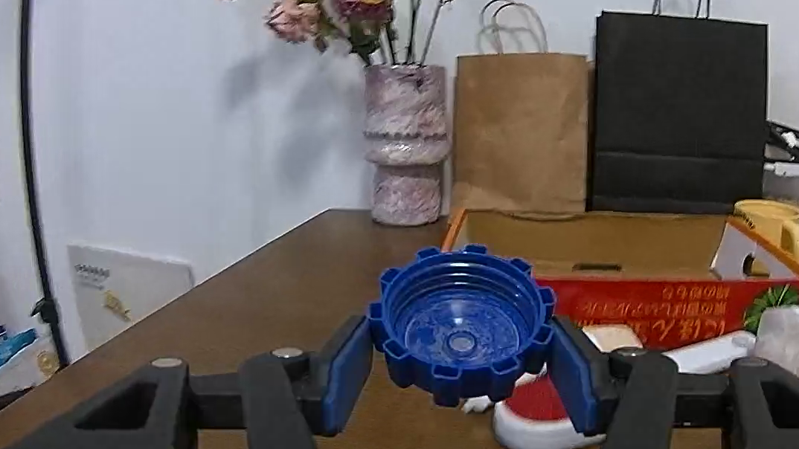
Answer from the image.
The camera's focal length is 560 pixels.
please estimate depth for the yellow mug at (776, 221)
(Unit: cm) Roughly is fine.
60 centimeters

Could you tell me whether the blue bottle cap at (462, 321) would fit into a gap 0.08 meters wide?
yes

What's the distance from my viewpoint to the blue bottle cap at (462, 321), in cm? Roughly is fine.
16 centimeters

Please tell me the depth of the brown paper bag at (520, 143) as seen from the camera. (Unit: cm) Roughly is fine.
82 centimeters

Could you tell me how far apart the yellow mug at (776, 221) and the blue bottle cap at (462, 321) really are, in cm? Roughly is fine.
59 centimeters

